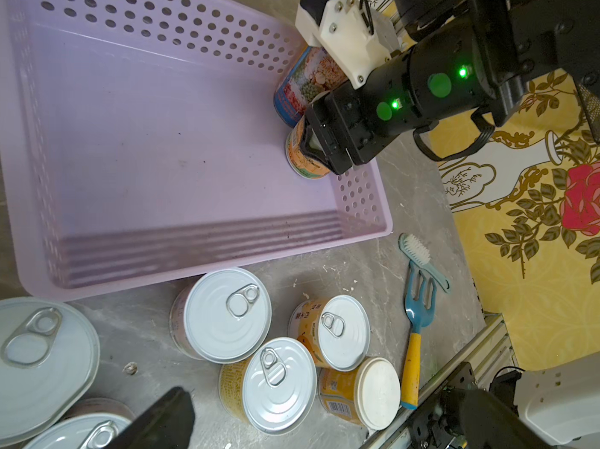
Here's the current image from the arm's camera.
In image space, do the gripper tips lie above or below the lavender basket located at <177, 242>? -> The gripper tips appear below the lavender basket located at <177, 242> in the picture.
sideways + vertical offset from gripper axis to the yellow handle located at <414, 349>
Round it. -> You'd move 6 in right and 10 in down.
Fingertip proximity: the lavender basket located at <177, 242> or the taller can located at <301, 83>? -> The lavender basket is the closer one.
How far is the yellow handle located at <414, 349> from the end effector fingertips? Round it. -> It measures 16 in.
